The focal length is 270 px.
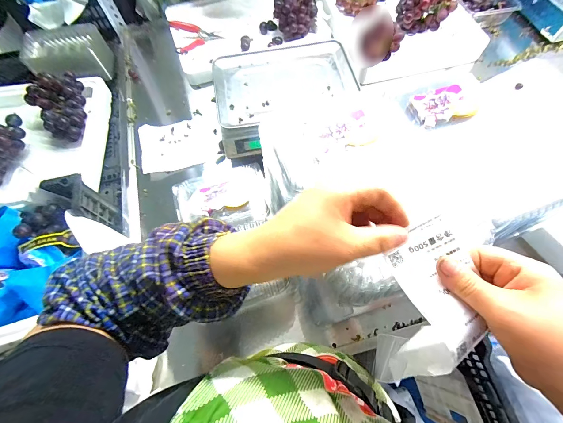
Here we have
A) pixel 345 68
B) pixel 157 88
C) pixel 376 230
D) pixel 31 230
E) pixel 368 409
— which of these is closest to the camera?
pixel 376 230

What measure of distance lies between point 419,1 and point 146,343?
38.64 inches

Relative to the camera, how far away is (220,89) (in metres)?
0.642

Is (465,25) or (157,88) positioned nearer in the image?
(465,25)

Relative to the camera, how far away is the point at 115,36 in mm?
869

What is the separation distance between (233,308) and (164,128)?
0.604 m

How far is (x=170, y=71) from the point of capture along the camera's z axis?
1061 mm

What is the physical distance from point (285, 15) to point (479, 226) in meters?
0.757

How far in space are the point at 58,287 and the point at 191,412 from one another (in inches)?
6.69

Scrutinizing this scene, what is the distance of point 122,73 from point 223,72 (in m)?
0.367

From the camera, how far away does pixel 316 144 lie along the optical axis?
1.305 feet

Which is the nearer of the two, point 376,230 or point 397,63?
point 376,230

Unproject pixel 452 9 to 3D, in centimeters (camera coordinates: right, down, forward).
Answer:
(46.4, -54.6, 74.3)

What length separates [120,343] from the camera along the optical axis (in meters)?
0.252

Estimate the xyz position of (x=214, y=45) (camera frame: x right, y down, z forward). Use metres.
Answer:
(-0.197, -0.488, 0.808)

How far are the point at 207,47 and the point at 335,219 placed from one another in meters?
0.802

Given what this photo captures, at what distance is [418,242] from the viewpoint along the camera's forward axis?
236 millimetres

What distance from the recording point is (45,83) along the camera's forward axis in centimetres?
64.6

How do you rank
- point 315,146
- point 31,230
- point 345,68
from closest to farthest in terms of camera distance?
point 315,146, point 31,230, point 345,68

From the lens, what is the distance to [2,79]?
842 millimetres

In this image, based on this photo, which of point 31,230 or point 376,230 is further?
point 31,230

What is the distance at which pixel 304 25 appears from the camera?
788 mm

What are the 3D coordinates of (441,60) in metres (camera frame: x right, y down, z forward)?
(0.487, -0.460, 0.837)
